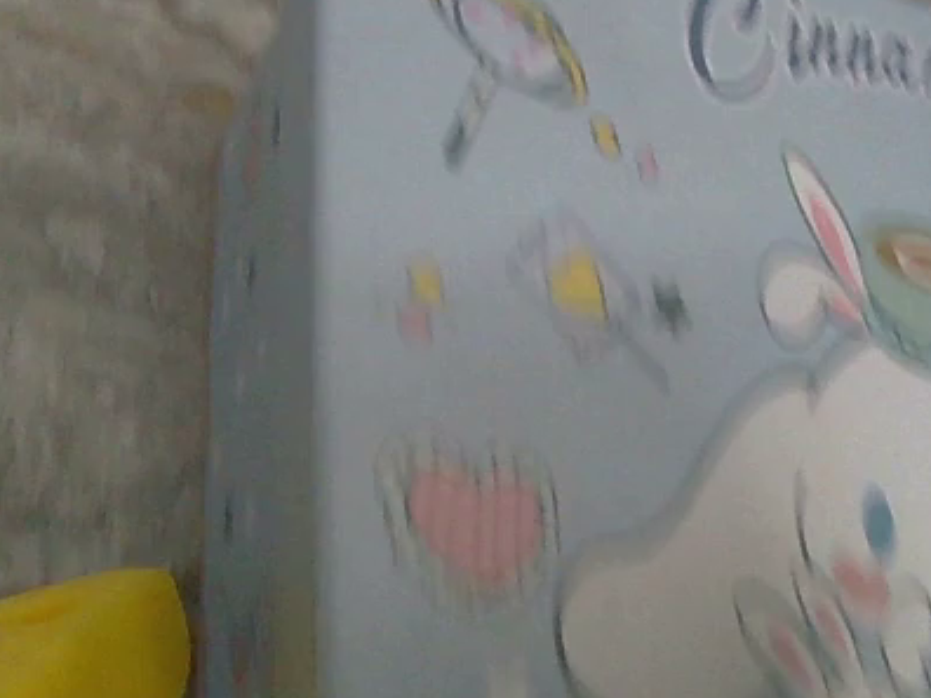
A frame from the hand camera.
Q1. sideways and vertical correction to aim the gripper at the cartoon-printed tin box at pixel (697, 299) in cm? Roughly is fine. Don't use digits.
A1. Right by one centimetre; up by two centimetres.

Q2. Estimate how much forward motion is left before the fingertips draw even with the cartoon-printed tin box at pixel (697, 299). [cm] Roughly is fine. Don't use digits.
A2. Three centimetres.

